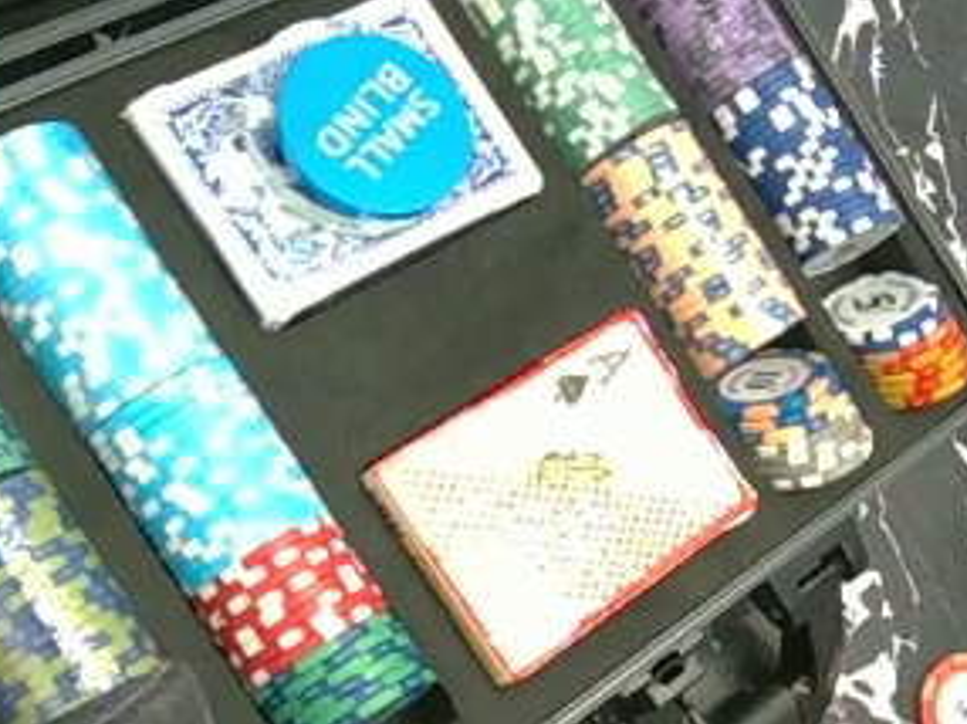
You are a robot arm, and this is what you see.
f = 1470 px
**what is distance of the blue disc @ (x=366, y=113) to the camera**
That's 36.8 cm.

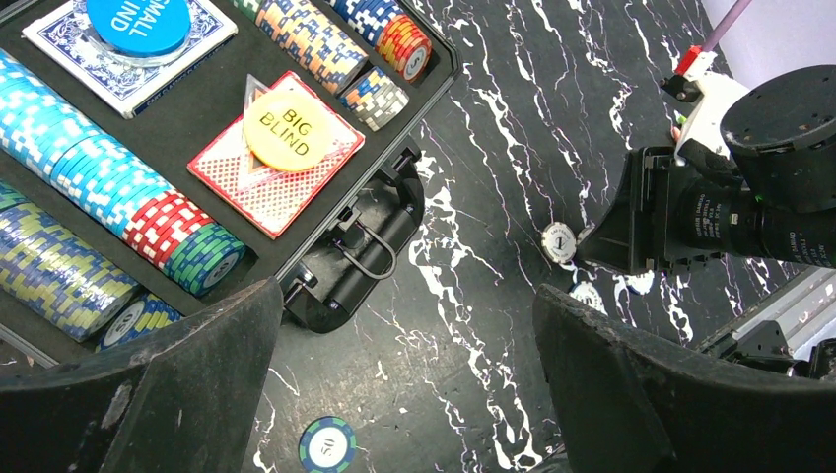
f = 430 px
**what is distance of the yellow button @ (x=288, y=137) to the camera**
That's 25.0 cm.

